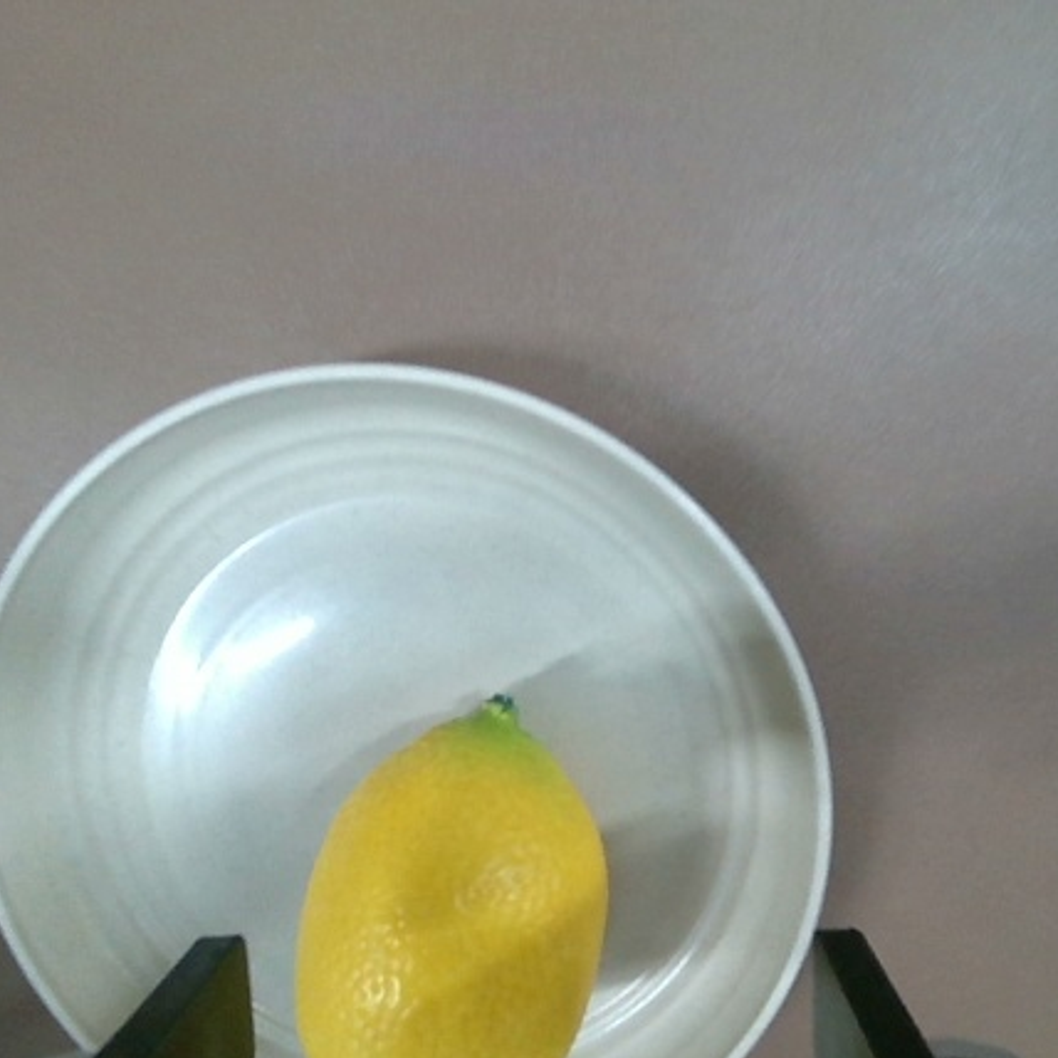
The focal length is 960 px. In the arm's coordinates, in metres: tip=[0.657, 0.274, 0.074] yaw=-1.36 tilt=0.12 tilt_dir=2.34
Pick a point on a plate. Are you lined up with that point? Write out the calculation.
Plate: at (320, 557)
Where the gripper would land: (547, 898)
Error right in the image ≈ -0.060 m
Error up in the image ≈ 0.057 m
Image right, in the arm's axes = (cos(yaw), sin(yaw)) = (cos(-1.36), sin(-1.36)) = (0.209, -0.978)
Image up, in the arm's axes = (-sin(yaw), cos(yaw)) = (0.978, 0.209)
Move = error right * image right + error up * image up = -0.060 * (0.209, -0.978) + 0.057 * (0.978, 0.209) = (0.043, 0.071) m
New position = tip + move = (0.657, 0.274) + (0.043, 0.071) = (0.700, 0.345) m
Length of the move = sqrt(0.043^2 + 0.071^2) = 0.083 m
Lined up (within 0.02 m)? 0.083 >= 0.02, so no
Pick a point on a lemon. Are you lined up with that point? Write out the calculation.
Lemon: at (456, 901)
Where the gripper would land: (547, 898)
Error right in the image ≈ -0.016 m
Error up in the image ≈ 0.001 m
Image right, in the arm's axes = (cos(yaw), sin(yaw)) = (cos(-1.36), sin(-1.36)) = (0.209, -0.978)
Image up, in the arm's axes = (-sin(yaw), cos(yaw)) = (0.978, 0.209)
Move = error right * image right + error up * image up = -0.016 * (0.209, -0.978) + 0.001 * (0.978, 0.209) = (-0.002, 0.016) m
New position = tip + move = (0.657, 0.274) + (-0.002, 0.016) = (0.655, 0.290) m
Length of the move = sqrt((-0.002)^2 + 0.016^2) = 0.016 m
Lined up (within 0.02 m)? 0.016 < 0.02, so yes
